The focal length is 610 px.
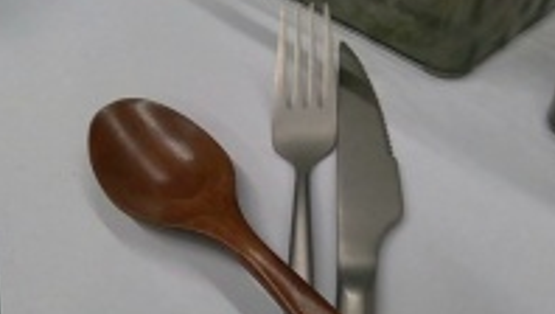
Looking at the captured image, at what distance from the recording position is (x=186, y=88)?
0.814 feet

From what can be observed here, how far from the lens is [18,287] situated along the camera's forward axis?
0.604 feet

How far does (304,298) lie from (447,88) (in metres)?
0.115

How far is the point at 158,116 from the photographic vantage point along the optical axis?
20.9cm

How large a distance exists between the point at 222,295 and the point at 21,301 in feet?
0.208

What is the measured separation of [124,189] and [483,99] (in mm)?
133

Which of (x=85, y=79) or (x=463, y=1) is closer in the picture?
(x=463, y=1)

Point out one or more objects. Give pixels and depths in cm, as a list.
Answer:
- spoon [292, 292]: 16.0 cm

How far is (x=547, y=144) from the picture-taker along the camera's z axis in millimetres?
212

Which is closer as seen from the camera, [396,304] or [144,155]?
[396,304]

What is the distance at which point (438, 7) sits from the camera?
225 millimetres

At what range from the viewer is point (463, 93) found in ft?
0.769

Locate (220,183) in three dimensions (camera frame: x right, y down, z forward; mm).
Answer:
(-18, 9, 191)

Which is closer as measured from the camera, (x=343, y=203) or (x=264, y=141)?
(x=343, y=203)

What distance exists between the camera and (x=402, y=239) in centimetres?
18.8

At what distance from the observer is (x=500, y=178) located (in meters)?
0.203

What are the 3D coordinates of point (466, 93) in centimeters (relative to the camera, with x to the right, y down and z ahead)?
(6.9, -2.3, 23.4)

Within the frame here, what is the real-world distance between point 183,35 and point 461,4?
11.9cm
